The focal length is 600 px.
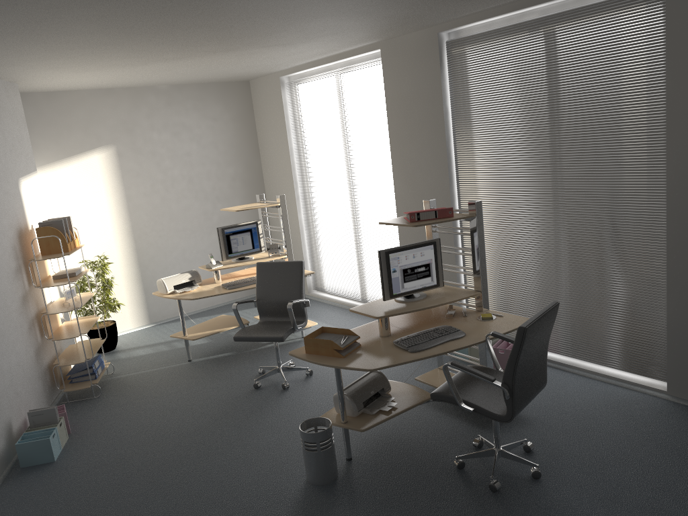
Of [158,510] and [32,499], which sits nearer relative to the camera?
[158,510]

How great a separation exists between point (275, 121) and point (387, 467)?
17.2ft

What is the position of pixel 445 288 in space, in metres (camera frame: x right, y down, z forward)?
(0.79, 0.24, 4.63)

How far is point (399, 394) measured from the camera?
4.28m

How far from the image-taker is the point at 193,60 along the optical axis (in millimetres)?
5724

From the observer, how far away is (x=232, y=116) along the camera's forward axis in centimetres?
812

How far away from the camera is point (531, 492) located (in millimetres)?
3471

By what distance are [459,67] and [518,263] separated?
1.82m

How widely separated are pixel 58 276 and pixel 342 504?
11.8ft

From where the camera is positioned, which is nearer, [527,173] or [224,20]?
[224,20]

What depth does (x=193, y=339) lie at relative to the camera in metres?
6.08

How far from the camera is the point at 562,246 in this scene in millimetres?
4878

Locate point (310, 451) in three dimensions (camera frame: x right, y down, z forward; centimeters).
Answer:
(-21, 122, 374)

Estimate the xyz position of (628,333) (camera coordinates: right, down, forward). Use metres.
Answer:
(2.18, 0.58, 4.57)

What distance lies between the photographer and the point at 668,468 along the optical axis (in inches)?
139

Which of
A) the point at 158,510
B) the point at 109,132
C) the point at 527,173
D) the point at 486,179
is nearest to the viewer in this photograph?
the point at 158,510

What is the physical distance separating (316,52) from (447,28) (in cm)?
152

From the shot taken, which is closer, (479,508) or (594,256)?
(479,508)

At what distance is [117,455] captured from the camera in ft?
14.7

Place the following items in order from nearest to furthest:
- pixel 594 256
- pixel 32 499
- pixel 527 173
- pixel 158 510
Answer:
1. pixel 158 510
2. pixel 32 499
3. pixel 594 256
4. pixel 527 173

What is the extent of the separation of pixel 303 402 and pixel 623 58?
357 cm

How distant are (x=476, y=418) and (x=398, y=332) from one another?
887mm

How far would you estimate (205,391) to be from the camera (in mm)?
5454
